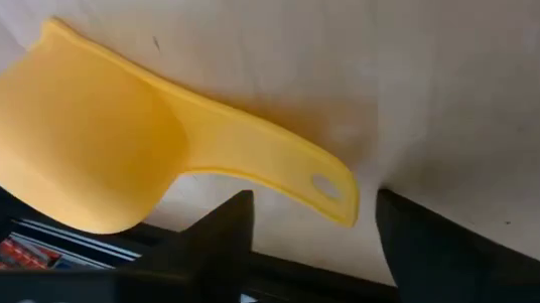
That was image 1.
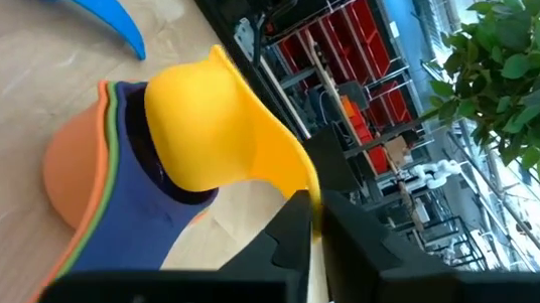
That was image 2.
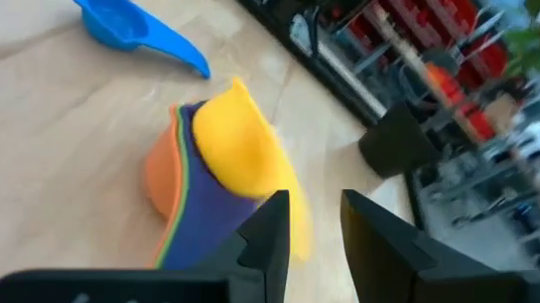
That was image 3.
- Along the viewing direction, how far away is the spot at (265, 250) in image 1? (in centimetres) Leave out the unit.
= 17.5
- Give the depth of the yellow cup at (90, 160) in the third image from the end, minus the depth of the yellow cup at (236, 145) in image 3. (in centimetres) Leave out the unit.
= -7.2
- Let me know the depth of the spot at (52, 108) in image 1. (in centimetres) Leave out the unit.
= 9.2
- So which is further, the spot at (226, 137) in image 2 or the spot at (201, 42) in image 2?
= spot at (201, 42) in image 2
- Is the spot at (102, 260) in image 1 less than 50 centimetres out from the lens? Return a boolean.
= True
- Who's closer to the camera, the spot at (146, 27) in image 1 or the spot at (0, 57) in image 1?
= spot at (146, 27) in image 1
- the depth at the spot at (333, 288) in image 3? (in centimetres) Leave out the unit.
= 28.8
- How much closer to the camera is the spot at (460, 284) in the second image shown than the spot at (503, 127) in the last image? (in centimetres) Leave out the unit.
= 310.7
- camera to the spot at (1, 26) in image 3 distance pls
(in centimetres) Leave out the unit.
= 20.6
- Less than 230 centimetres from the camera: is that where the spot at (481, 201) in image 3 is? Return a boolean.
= False
